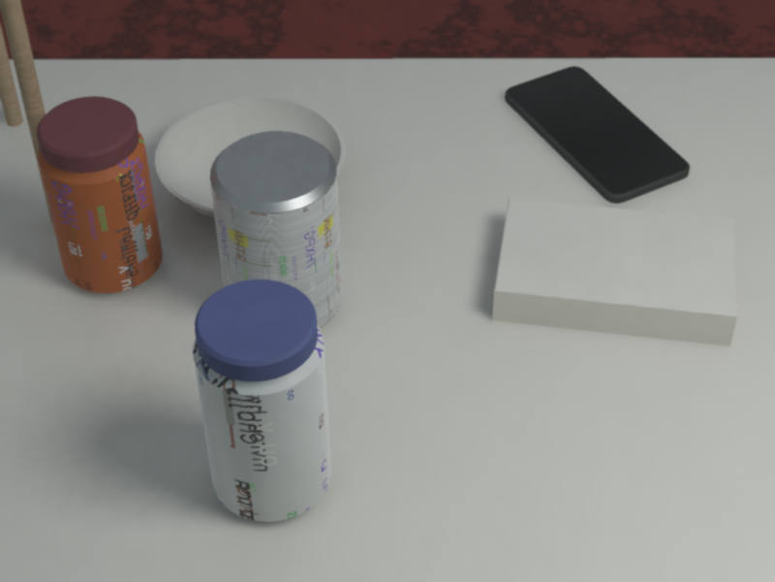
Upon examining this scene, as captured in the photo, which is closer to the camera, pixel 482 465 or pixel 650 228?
pixel 482 465

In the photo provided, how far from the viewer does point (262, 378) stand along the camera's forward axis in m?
0.69

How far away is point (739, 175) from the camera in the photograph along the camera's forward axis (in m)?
0.98

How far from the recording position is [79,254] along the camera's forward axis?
34.25 inches

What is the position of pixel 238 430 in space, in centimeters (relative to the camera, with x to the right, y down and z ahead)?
(-7.5, 7.0, 71.0)

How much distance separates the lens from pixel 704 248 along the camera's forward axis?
0.88m

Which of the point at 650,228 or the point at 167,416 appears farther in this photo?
the point at 650,228

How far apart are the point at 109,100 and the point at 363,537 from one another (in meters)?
0.31

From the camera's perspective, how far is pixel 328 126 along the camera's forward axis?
97.5 cm

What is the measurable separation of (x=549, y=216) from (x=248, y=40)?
150.9cm

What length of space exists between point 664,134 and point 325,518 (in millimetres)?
412

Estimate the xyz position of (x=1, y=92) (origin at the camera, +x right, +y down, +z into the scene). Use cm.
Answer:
(-27.6, -14.2, 100.4)

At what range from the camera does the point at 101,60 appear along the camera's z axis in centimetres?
108.4

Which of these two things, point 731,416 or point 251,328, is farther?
point 731,416

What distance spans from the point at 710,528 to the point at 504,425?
13.1 cm

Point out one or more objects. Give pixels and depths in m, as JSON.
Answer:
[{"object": "can", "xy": [280, 215], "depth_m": 0.794}, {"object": "box", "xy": [617, 272], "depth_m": 0.869}]

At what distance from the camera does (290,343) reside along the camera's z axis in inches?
27.04

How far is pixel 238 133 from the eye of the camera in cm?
99.8
